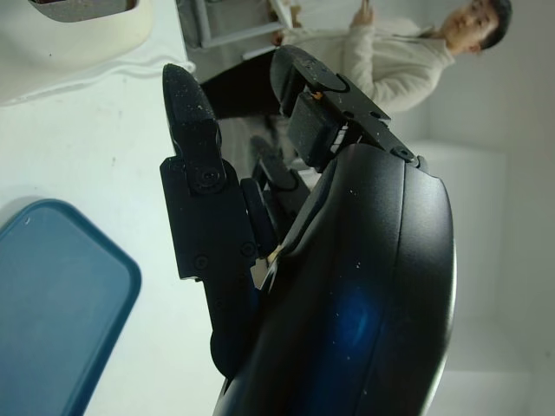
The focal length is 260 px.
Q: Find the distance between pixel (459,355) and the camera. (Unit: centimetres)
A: 278.6
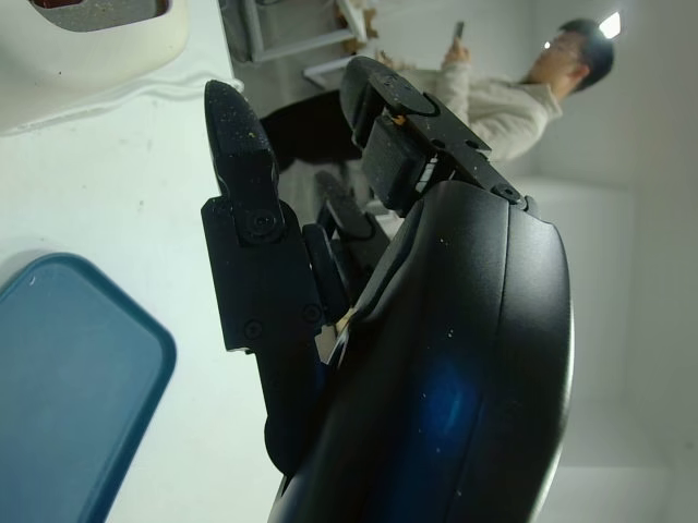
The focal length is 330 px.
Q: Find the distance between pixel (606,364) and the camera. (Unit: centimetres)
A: 289.0
